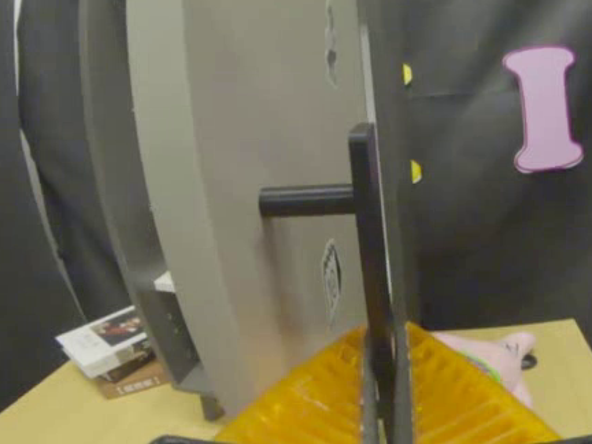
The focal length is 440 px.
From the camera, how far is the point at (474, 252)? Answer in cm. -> 91.6
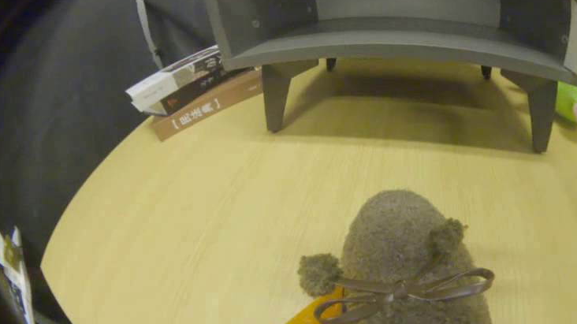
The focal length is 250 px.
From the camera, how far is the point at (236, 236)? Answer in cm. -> 20.6
